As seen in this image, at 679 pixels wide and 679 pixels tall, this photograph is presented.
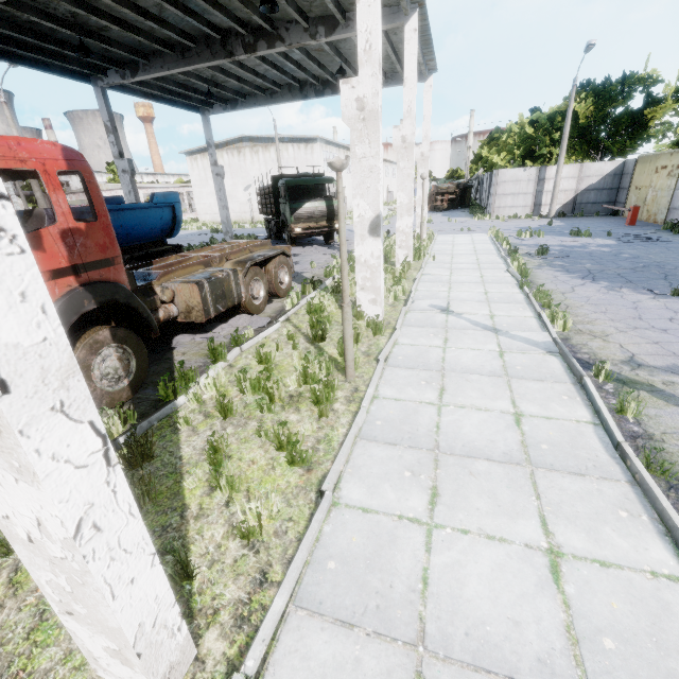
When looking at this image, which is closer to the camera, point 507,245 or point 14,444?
point 14,444

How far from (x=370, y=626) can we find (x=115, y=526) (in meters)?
1.95

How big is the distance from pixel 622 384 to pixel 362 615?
504 cm

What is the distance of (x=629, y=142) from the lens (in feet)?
79.3

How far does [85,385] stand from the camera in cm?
153

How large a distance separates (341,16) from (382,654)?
14.7m

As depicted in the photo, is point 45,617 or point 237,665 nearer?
point 237,665

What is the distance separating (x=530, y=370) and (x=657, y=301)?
5.43 meters

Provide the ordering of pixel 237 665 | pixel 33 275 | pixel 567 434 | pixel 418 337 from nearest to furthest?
pixel 33 275, pixel 237 665, pixel 567 434, pixel 418 337

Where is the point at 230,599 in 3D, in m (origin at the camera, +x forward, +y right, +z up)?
(2.71, -0.87, -2.08)

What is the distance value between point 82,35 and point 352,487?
52.1 ft

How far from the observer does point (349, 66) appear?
15.4m

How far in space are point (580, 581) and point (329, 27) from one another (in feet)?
49.1

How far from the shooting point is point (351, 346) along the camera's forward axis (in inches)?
217

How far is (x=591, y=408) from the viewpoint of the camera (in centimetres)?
464

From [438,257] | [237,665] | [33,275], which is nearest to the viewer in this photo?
[33,275]

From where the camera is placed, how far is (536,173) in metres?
26.5

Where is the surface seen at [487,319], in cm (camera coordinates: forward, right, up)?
(786, 342, 45)

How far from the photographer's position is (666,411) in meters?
4.50

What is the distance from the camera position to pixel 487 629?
2.43 meters

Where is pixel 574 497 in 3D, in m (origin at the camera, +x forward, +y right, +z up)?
(3.39, 2.34, -1.57)

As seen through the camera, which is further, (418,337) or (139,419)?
(418,337)

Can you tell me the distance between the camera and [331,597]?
268 cm
